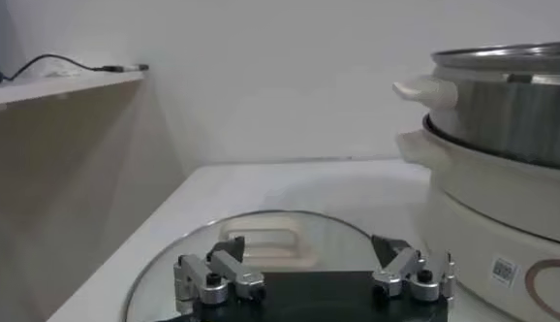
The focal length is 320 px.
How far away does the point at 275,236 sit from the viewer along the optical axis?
1.115 ft

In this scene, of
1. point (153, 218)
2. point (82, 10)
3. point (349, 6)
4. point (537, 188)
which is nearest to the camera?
point (537, 188)

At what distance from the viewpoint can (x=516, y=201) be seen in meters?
0.235

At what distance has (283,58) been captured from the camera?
631 millimetres

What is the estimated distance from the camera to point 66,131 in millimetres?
747

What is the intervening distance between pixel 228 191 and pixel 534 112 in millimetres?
466

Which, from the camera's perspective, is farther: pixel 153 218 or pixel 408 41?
pixel 408 41

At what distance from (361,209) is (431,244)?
5.39 inches

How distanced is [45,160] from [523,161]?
36.50 inches

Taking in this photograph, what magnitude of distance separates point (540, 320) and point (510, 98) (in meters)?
0.177

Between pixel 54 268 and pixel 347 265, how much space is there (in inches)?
35.74

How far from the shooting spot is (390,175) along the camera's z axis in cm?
58.7

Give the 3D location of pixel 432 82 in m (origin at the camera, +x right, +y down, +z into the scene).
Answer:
(0.139, -0.071, 0.283)

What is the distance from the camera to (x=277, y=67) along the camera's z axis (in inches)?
25.11

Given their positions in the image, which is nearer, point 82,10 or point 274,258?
point 274,258

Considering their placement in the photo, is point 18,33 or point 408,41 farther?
point 18,33

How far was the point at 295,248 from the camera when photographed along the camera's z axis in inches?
13.10

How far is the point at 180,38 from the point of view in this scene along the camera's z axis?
2.114 ft

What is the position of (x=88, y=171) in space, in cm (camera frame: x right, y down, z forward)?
(-45.7, 2.5, 77.4)

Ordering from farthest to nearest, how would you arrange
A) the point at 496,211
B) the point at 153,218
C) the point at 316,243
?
the point at 153,218, the point at 316,243, the point at 496,211

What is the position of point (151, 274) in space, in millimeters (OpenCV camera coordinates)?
(-148, 132, 371)

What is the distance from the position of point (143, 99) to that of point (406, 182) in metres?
0.562

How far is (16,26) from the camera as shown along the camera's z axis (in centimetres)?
68.2
